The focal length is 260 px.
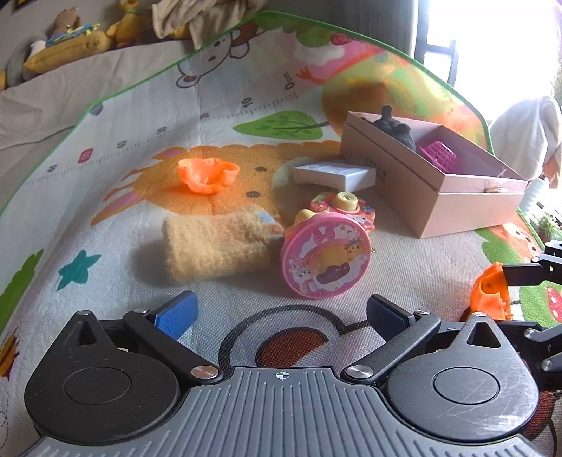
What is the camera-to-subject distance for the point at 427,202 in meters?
0.204

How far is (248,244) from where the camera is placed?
17.2cm

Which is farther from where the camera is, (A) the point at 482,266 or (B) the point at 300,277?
(A) the point at 482,266

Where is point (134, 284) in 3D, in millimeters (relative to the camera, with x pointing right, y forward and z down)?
(-96, 150, 35)

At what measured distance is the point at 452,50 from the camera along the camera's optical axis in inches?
69.77

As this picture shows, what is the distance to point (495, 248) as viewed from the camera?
22.2 cm

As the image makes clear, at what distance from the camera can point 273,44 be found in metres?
0.497

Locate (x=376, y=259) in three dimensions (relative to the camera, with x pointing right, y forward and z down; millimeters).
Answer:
(73, 197, 22)

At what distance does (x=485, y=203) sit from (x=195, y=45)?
3.126 ft

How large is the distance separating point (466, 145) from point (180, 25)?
36.68 inches

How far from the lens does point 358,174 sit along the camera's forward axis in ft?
0.745

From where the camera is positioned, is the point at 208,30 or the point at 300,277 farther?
the point at 208,30

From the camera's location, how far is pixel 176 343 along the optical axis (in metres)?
0.074

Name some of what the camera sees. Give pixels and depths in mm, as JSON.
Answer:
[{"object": "white box", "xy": [334, 174], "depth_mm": 227}, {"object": "pink round toy", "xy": [327, 258], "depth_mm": 149}, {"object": "yellow knitted sock", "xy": [214, 243], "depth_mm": 168}, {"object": "colourful play mat", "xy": [123, 211], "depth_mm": 214}]

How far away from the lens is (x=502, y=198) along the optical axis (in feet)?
0.719

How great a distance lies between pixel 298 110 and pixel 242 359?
18.78 inches

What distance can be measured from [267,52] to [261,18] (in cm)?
12.4

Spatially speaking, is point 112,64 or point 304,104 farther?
point 112,64
